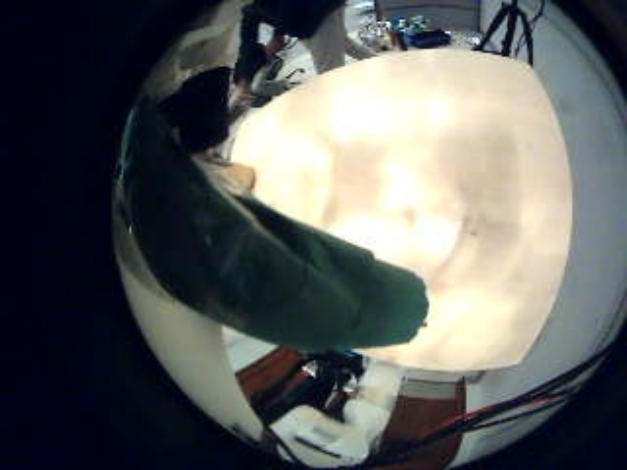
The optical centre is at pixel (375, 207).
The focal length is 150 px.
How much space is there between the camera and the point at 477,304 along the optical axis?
0.18m

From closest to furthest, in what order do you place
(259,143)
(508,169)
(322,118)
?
1. (508,169)
2. (322,118)
3. (259,143)

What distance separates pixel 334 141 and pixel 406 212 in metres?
0.21

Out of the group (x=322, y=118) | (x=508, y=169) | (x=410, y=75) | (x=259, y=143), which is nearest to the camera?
(x=508, y=169)

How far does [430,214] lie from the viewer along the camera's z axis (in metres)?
0.22

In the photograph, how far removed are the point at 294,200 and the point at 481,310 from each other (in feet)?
1.44

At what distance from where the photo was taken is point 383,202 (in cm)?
24.3

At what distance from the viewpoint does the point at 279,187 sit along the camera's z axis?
350 millimetres

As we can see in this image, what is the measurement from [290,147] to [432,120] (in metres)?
0.35

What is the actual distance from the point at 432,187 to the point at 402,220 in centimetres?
6.9

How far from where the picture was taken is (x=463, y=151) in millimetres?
199

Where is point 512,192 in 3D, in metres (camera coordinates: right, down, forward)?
(0.204, -0.021, 0.172)

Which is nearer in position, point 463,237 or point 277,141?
point 463,237

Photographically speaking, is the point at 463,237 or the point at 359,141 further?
the point at 359,141

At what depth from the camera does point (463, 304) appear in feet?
0.63

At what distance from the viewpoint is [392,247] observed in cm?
23.5

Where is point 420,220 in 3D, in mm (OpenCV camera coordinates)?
(66, 21, 222)

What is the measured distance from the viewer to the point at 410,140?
0.757 feet

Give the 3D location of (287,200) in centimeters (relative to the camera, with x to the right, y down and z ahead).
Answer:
(-22.7, -1.6, 33.3)

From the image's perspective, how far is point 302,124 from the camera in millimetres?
338

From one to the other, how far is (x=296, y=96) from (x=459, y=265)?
617 mm

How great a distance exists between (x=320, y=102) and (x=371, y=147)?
0.23 metres

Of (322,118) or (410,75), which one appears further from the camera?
(322,118)
